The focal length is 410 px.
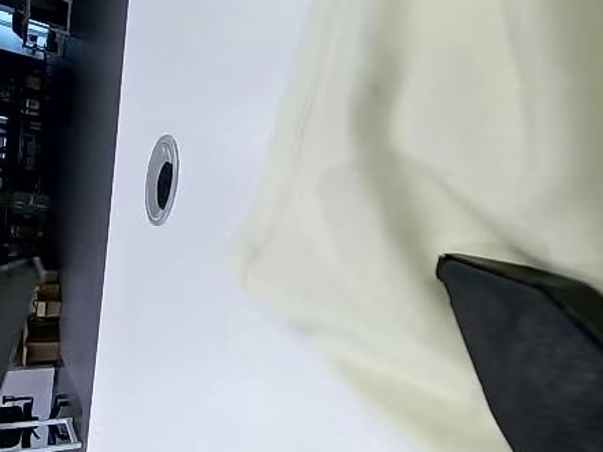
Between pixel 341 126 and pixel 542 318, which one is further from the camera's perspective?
pixel 341 126

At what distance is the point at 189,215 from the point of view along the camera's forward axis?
0.267 metres

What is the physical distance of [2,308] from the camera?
75mm

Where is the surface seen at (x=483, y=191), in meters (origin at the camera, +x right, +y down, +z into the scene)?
(0.039, -0.007, 0.095)

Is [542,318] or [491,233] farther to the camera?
[491,233]

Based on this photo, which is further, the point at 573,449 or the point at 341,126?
the point at 341,126

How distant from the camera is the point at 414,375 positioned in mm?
103

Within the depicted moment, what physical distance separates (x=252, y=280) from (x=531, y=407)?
13.2 centimetres

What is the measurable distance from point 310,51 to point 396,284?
102mm

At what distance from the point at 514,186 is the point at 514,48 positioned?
0.029 metres

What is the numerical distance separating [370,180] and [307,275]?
43 mm

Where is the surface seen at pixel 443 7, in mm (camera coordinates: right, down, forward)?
(35, -54, 111)

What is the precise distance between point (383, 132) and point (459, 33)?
0.095 feet

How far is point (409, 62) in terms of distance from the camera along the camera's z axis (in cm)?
11.8

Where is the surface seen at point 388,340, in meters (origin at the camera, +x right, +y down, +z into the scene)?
(0.023, 0.031, 0.111)

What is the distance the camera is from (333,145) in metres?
0.143

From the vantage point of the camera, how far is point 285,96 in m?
0.179

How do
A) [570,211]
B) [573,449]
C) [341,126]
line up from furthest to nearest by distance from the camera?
1. [341,126]
2. [570,211]
3. [573,449]

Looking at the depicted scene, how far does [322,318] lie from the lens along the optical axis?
136 mm

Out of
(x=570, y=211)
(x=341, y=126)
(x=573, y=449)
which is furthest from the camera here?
(x=341, y=126)

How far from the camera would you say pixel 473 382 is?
3.29 inches

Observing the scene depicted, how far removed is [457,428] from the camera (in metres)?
0.092

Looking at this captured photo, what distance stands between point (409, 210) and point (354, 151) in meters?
0.031
